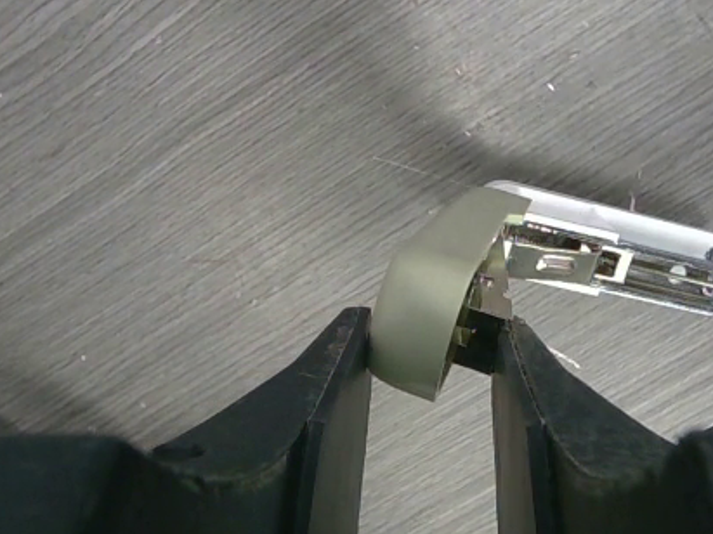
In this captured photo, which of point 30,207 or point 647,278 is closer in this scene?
point 647,278

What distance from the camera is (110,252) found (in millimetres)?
267

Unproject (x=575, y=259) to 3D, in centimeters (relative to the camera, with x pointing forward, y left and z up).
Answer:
(20.2, -6.7, 0.2)

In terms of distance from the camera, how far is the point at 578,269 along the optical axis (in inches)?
7.99

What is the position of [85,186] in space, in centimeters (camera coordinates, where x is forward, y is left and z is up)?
(25.8, 9.7, 2.9)

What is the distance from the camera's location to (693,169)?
24.9cm

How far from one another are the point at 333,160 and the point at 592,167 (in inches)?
3.83

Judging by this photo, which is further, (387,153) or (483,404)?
(483,404)

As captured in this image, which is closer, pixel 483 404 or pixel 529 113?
pixel 529 113

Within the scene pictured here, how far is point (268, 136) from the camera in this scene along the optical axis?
0.249 m

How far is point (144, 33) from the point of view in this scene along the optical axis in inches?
9.34

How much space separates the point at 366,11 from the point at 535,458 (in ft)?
0.636

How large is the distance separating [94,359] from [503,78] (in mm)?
193

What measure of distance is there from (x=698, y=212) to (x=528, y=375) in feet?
0.634

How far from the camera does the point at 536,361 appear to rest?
4.22 inches

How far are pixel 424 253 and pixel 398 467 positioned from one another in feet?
0.638

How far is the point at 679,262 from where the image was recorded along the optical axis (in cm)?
21.1

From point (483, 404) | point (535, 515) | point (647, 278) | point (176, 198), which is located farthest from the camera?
point (483, 404)

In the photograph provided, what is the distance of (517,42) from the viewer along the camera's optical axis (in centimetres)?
23.4

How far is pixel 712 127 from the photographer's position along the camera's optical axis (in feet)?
0.796

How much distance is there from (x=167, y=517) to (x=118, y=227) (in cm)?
23.5

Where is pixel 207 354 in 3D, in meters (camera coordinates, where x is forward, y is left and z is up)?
(0.282, 0.059, -0.035)

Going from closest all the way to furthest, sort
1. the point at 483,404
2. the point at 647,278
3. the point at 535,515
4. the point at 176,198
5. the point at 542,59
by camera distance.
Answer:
the point at 535,515, the point at 647,278, the point at 542,59, the point at 176,198, the point at 483,404
